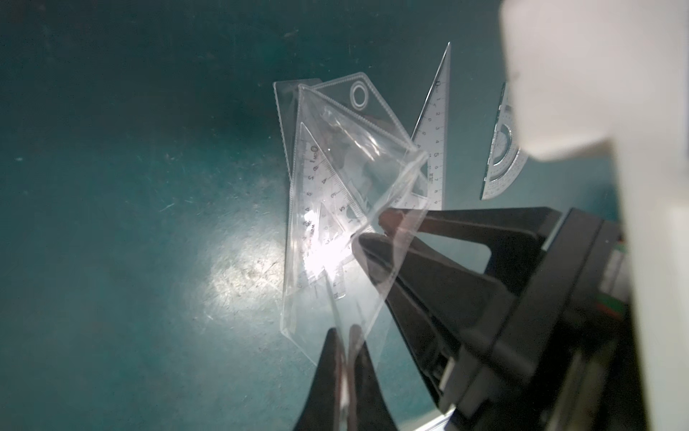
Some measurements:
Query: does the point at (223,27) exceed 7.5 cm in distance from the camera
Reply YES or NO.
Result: YES
